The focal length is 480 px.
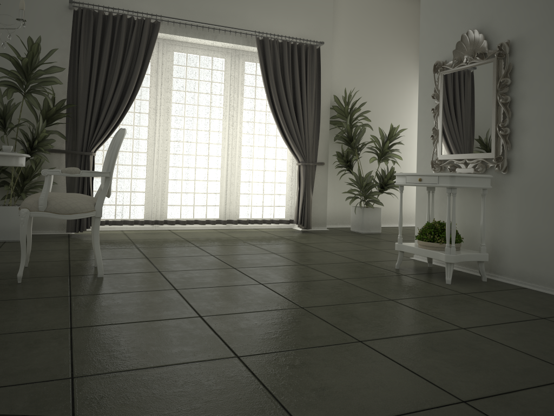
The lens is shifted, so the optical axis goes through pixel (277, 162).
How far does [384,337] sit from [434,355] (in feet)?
0.88

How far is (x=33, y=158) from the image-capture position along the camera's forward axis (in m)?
5.42

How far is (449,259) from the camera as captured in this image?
3.47 m

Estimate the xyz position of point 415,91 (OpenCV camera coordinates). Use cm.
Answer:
(232, -120, 800)

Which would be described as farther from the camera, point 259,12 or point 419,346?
point 259,12

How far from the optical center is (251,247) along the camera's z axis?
4.92 m

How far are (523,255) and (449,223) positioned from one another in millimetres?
587

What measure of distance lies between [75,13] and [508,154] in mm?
4772

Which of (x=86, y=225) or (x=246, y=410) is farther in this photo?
(x=86, y=225)

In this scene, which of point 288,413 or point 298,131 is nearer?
point 288,413

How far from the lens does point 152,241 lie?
5.16 metres

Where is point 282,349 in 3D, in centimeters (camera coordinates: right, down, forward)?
(2, 79, 203)

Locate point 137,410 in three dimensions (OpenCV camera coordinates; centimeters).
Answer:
(-43, 76, 147)

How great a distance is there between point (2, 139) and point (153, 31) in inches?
84.8

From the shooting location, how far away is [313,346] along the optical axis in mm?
2080

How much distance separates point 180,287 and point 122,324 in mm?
787

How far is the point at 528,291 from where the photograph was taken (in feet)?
10.8

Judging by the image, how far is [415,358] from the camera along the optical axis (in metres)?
1.98

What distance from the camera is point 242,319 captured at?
2.43m

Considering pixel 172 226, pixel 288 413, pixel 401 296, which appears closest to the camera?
pixel 288 413

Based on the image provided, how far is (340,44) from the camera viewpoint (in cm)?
742

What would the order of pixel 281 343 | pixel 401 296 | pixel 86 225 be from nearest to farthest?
pixel 281 343 < pixel 401 296 < pixel 86 225

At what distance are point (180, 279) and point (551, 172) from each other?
2685 millimetres
